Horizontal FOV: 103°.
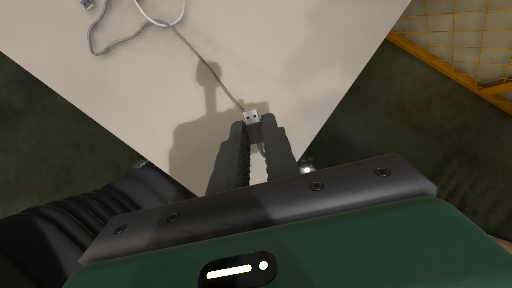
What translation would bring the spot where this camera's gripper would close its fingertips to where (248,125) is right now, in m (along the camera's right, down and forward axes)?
(-0.006, -0.003, -0.009)

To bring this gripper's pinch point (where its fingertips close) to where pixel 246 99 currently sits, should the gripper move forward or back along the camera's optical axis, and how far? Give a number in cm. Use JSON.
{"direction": "forward", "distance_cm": 8.4}

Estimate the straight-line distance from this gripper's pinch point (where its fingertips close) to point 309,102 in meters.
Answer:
0.109

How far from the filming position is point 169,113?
11.01 inches

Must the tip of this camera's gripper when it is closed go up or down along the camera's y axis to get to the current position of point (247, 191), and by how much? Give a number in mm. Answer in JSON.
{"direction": "down", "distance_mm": 30}

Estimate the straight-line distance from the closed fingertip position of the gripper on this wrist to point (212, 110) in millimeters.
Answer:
110

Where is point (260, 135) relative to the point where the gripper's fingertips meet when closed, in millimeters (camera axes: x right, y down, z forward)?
(4, 5, -4)

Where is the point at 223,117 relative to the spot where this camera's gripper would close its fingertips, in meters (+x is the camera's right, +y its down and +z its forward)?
(-0.042, -0.022, 0.087)

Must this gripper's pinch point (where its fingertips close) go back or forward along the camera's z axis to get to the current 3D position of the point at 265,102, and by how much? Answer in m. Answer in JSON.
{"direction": "forward", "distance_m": 0.081}

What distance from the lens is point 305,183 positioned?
0.230 feet

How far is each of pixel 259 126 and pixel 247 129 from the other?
1.1 centimetres

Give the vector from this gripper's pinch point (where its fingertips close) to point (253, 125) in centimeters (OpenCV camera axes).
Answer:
(-0.2, -0.3, -0.9)

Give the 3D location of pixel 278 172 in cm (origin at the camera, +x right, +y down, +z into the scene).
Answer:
(1.1, 1.3, 9.7)

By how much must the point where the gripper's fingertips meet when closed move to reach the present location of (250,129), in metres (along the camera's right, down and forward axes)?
(-0.004, 0.000, -0.007)

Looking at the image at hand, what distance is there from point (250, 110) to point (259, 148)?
3.7 centimetres

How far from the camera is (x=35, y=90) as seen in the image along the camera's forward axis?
1.163m

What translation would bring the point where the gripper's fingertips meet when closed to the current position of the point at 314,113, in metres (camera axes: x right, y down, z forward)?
(0.074, -0.025, 0.075)

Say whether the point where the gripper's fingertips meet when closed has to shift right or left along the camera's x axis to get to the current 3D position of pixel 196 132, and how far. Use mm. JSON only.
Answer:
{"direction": "left", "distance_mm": 79}

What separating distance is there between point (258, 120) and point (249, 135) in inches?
0.61

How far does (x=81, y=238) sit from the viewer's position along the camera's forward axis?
1.165ft
